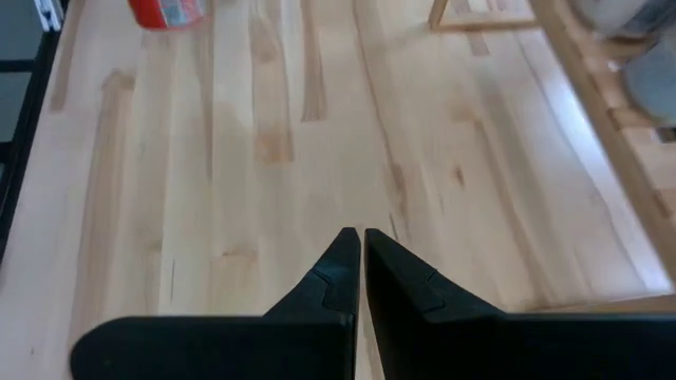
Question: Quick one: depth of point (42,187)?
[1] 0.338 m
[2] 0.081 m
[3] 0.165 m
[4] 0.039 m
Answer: [1] 0.338 m

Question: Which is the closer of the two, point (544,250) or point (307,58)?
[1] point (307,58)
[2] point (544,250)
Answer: [2] point (544,250)

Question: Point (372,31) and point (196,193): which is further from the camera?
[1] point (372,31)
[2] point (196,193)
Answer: [1] point (372,31)

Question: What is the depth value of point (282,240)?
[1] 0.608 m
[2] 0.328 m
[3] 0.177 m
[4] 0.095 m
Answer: [2] 0.328 m

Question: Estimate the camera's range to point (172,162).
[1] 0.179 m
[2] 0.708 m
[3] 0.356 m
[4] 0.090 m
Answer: [3] 0.356 m

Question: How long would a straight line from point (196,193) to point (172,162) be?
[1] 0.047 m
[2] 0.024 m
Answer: [1] 0.047 m

